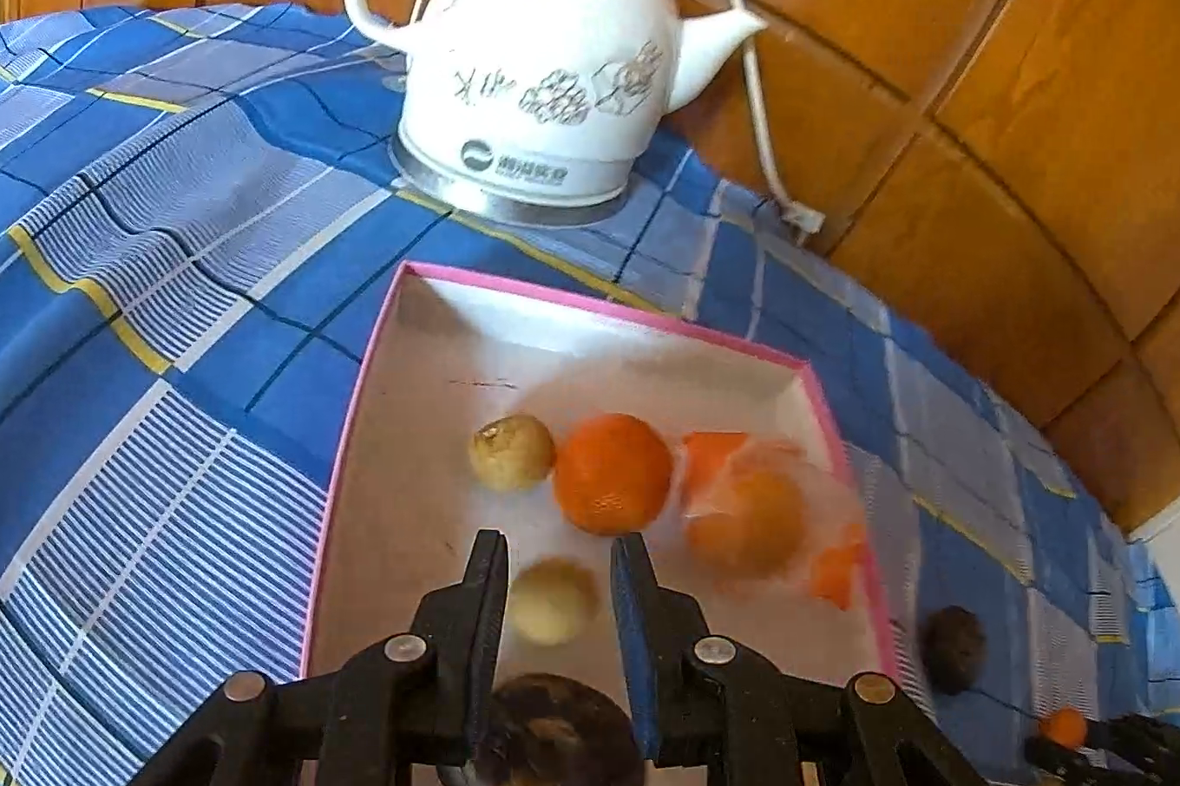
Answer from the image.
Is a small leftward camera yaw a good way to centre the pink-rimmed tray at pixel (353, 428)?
yes
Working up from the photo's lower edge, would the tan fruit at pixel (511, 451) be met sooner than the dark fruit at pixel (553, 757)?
no
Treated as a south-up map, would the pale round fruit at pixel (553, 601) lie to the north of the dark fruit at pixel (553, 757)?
no
